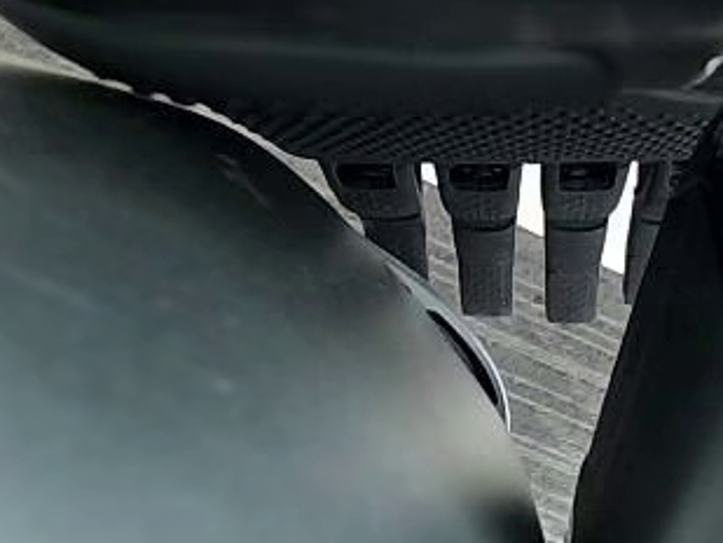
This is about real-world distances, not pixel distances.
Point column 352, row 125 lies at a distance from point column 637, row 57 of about 47 millimeters.
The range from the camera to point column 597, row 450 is 74 millimeters.
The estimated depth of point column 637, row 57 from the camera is 58 millimeters.
